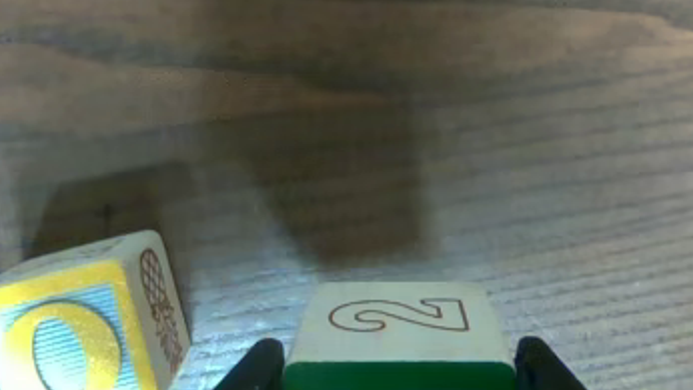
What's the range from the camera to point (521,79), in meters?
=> 0.145 meters.
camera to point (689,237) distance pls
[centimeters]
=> 15.2 centimeters.
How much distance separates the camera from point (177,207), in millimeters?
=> 143 millimeters.
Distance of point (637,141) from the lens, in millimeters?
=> 148 millimeters.
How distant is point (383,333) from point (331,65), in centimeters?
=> 7.2 centimeters.
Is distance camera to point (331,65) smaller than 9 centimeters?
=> No.
